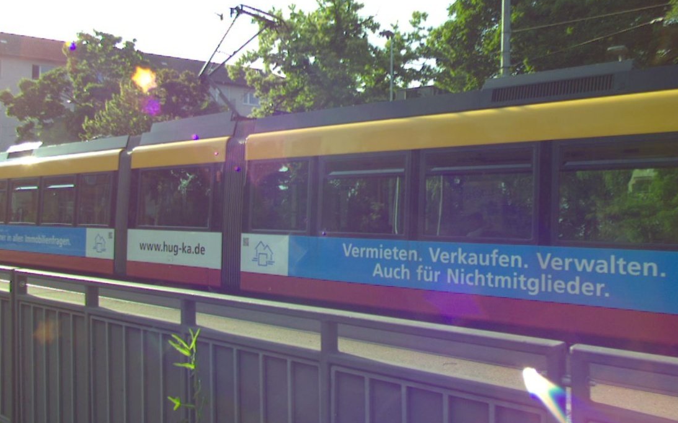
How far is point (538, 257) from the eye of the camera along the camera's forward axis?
7.79 meters

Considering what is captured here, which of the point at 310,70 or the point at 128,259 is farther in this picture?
the point at 310,70

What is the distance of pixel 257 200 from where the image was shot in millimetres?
10644

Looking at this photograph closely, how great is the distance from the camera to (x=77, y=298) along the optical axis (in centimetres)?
1139

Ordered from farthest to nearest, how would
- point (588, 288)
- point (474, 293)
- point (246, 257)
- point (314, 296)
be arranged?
point (246, 257)
point (314, 296)
point (474, 293)
point (588, 288)

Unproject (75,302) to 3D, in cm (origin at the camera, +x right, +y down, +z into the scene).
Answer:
(-472, 160, 1074)

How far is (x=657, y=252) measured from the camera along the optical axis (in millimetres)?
7015

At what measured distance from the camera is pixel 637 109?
724 cm

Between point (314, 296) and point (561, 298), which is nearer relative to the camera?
point (561, 298)

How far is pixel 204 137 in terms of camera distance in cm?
1160

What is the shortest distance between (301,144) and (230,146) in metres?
1.69

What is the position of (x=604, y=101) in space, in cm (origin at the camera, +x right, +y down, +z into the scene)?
(303, -124, 745)

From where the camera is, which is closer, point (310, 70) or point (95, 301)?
point (95, 301)

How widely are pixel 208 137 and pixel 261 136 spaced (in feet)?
4.82

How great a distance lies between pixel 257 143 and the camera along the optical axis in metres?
10.6

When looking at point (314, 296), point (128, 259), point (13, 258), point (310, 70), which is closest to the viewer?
point (314, 296)

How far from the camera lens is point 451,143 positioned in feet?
28.0

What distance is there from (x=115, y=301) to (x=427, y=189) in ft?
20.4

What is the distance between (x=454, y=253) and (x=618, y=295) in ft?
6.49

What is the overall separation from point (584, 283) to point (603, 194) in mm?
2624

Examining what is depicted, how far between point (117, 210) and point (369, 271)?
21.6 ft

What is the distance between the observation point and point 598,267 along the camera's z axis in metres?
7.39

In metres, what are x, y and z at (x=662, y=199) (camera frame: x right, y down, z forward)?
(3.47, -0.13, 7.06)
